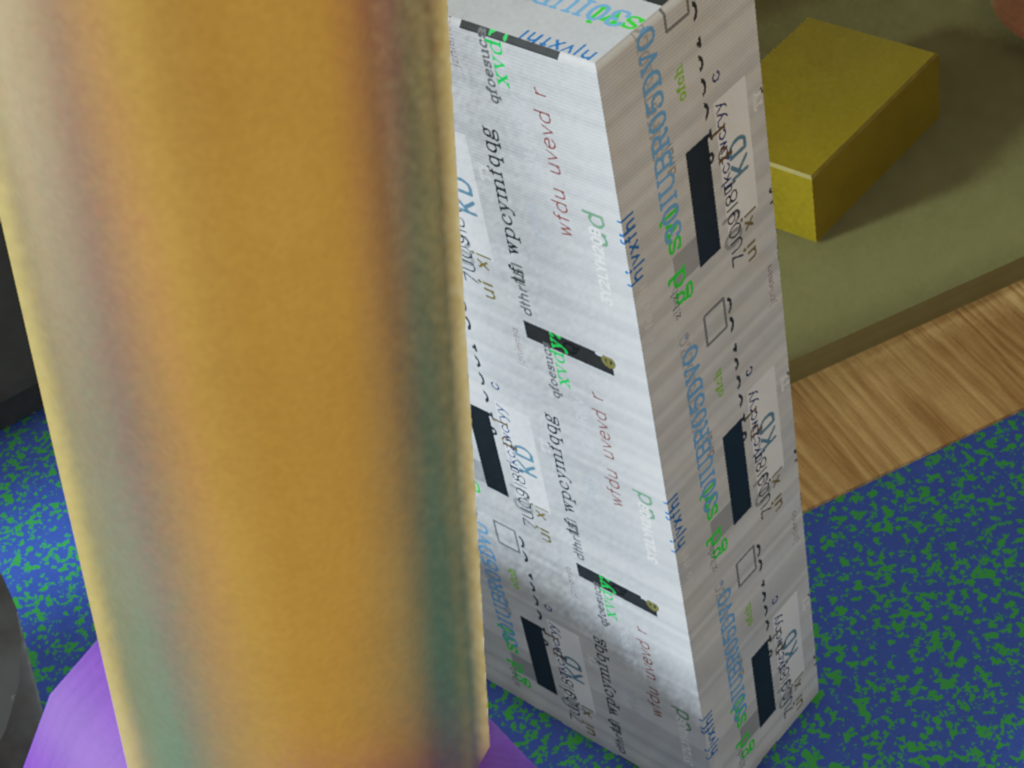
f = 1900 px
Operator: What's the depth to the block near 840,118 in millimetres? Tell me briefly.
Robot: 496 mm or so.
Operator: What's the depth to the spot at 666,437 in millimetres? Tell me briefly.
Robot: 313 mm or so.
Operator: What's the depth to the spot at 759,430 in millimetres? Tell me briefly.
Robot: 337 mm or so.
